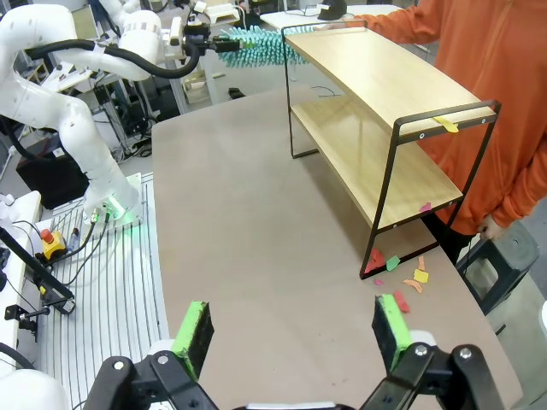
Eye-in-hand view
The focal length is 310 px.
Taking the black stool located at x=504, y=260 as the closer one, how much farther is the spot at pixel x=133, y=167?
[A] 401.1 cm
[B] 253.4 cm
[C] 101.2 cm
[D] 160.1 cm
[D] 160.1 cm
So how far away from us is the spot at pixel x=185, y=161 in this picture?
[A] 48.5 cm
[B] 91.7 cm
[B] 91.7 cm
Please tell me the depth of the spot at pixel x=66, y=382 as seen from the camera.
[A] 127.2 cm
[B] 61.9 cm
[B] 61.9 cm
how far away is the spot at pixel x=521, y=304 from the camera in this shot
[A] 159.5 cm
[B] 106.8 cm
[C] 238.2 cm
[B] 106.8 cm
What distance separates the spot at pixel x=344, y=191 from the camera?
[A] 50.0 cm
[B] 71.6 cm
[B] 71.6 cm
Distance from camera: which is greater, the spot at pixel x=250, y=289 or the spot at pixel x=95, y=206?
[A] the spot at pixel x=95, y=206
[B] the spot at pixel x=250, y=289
[A] the spot at pixel x=95, y=206
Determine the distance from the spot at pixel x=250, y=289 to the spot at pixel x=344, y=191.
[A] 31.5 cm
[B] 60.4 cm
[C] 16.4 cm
[A] 31.5 cm
